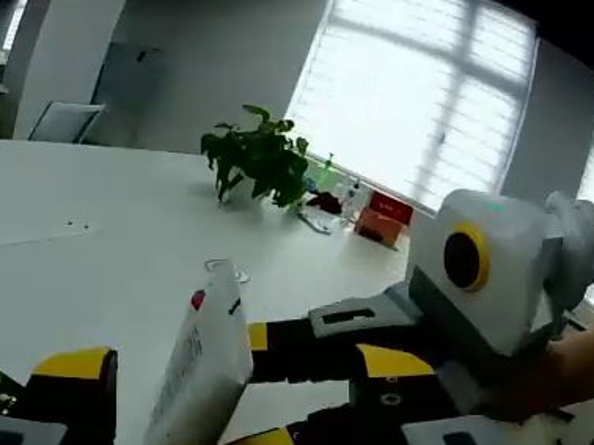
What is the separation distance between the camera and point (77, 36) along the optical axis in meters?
2.014

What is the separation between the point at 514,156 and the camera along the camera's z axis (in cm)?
205.1

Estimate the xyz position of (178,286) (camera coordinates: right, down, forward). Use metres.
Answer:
(-0.198, 0.112, 0.531)

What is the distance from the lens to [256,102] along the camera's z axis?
2657 millimetres

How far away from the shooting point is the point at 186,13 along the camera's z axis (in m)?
2.755

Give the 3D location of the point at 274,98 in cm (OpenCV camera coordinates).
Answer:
(-16.7, -102.0, 260.7)

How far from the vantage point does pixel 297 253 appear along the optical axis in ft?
3.048

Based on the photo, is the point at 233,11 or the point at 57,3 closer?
the point at 57,3

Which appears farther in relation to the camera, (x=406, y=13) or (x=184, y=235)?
(x=406, y=13)

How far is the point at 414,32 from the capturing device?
2229mm

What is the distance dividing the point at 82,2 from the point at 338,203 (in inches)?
101.33

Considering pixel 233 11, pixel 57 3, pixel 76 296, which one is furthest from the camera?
pixel 233 11

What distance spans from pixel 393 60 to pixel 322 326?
2.636 meters

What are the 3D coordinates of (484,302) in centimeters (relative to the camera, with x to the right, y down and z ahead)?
(7.7, 3.3, 11.6)

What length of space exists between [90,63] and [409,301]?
3161mm

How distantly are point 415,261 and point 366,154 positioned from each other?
243.3 centimetres

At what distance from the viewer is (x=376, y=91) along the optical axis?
94.59 inches

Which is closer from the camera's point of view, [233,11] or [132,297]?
[132,297]

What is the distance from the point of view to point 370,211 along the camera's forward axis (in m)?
1.466

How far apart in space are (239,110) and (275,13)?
0.959 metres

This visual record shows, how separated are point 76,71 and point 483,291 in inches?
123.58

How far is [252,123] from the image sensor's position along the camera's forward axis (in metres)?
2.686

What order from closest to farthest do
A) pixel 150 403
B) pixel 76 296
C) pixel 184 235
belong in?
1. pixel 150 403
2. pixel 76 296
3. pixel 184 235
